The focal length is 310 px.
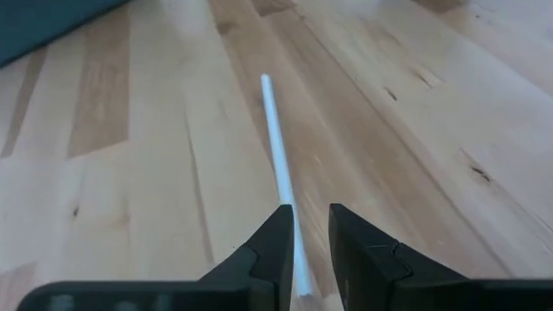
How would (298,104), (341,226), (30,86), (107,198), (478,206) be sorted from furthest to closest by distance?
(30,86) > (298,104) > (107,198) > (478,206) > (341,226)

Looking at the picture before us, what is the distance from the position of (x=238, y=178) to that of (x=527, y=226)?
148 millimetres

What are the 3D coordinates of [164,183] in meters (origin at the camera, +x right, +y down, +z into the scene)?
(-0.069, 0.017, 0.193)

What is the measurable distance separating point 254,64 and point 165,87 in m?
0.076

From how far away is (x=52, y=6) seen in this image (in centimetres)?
32.6

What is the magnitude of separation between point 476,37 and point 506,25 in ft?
0.092

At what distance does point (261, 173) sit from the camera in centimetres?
18.6

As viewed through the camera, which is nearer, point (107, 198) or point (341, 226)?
point (341, 226)

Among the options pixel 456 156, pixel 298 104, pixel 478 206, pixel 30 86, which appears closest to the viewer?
pixel 478 206

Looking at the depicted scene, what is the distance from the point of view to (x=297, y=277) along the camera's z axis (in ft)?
0.471

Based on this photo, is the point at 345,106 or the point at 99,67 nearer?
the point at 345,106

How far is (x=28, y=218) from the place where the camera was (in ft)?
0.630

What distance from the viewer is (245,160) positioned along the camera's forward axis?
0.194 metres

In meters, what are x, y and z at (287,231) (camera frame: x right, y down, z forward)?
(0.003, 0.020, 0.081)

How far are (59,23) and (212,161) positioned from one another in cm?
28.2

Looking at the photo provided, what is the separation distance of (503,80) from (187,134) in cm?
21.6

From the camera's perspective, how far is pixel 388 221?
15.4 cm

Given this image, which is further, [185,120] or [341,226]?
[185,120]

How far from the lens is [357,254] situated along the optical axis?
73mm

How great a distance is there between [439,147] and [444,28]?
0.423 ft

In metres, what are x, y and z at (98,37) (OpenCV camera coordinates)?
(-0.191, -0.126, 0.336)

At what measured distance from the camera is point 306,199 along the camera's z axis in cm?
16.9

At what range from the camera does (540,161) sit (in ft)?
0.530
